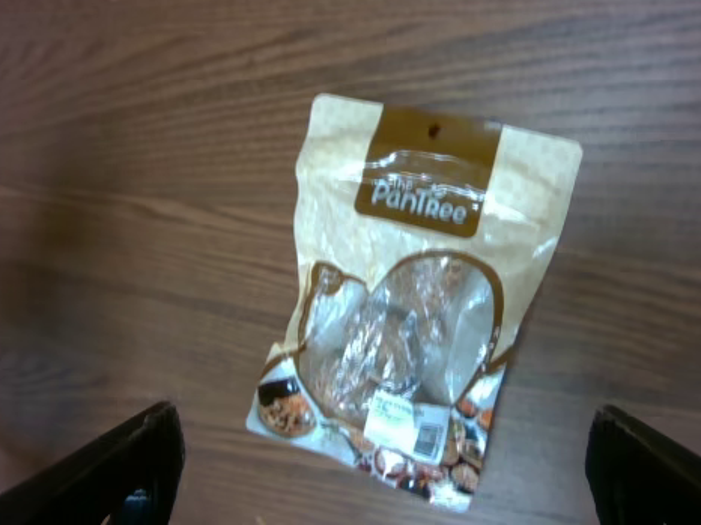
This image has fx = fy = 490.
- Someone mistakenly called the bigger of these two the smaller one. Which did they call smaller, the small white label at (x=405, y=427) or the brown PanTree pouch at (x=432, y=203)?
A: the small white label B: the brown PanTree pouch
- B
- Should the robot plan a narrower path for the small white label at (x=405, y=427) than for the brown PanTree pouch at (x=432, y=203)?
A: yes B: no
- A
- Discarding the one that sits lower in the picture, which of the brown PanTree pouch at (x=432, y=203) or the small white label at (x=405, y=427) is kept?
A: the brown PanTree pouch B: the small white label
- A
